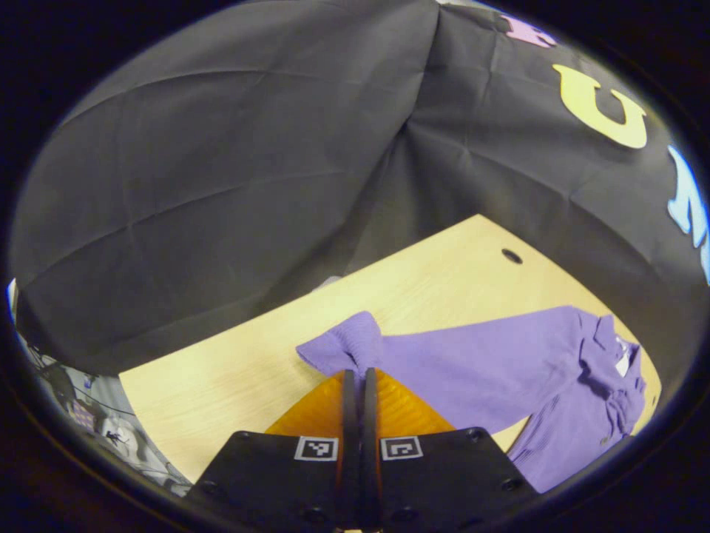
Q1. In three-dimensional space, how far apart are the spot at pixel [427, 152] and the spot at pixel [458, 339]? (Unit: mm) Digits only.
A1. 693

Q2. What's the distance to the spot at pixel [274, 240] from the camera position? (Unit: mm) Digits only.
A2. 640

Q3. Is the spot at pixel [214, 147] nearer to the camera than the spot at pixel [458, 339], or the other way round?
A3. spot at pixel [458, 339]

